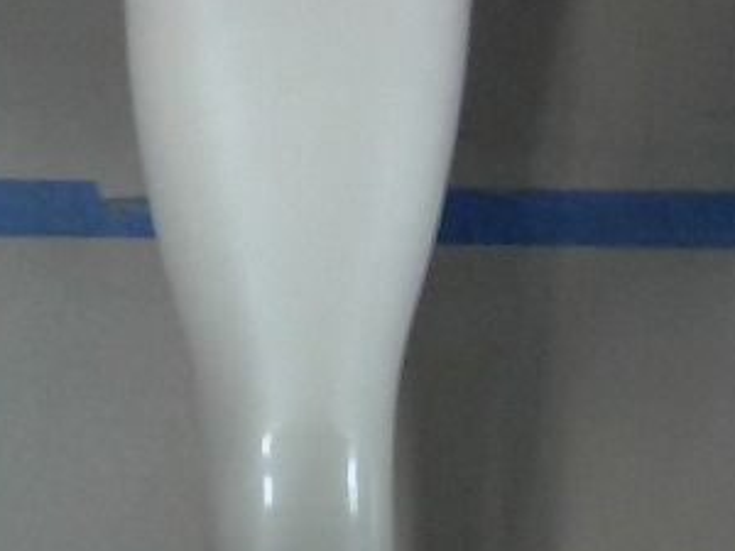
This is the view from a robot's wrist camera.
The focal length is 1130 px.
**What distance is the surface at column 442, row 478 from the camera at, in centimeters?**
That's 21.5 cm.

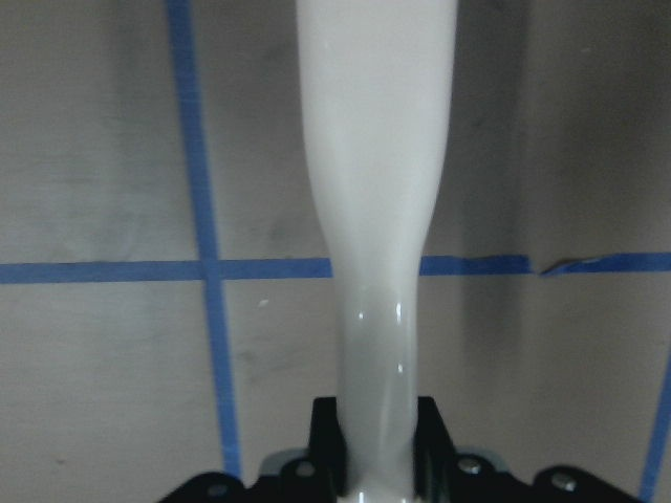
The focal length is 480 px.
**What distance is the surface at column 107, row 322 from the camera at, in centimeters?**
That's 23.7 cm.

